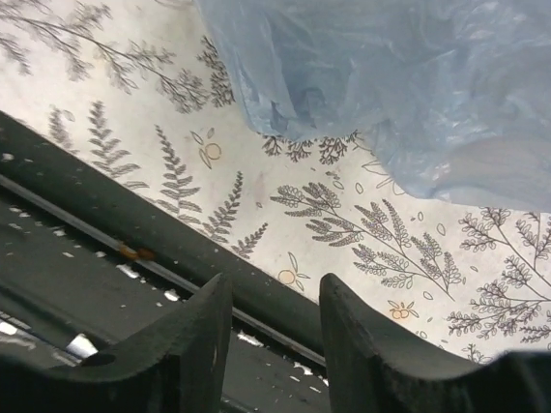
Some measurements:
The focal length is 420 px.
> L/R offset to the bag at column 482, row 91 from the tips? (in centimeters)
9.5 cm right
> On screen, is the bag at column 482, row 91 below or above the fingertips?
above
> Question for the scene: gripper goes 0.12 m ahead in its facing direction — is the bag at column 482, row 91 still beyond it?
no
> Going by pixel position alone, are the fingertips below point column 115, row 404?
no
